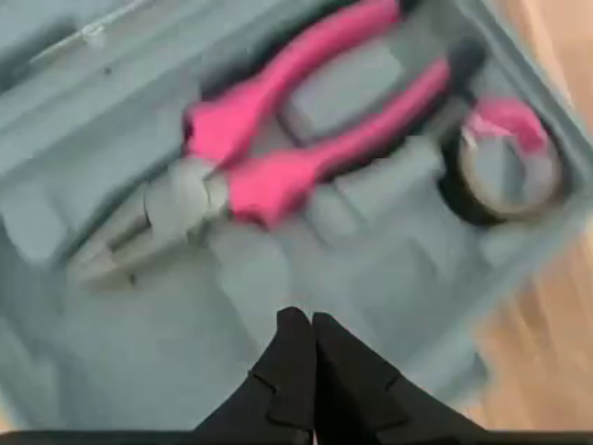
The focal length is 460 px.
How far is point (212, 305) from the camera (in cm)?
15.9
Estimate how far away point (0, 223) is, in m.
0.148
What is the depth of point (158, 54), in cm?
15.1
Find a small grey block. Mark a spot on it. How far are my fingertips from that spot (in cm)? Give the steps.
Where the fingertips would meet: pixel (315, 338), depth ≈ 11.0 cm
Small grey block: pixel (349, 86), depth ≈ 16.5 cm
Forward = object depth - fingertip depth = 16.5 - 11.0 = 5.5 cm
Right of the fingertips ≈ 1.8 cm
Down from the fingertips ≈ -8.1 cm
Total distance = √(forward² + right² + down²) = √(5.5² + 1.8² + (-8.1)²) = 10.0 cm
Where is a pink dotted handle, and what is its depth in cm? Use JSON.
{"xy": [223, 119], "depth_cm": 15.3}
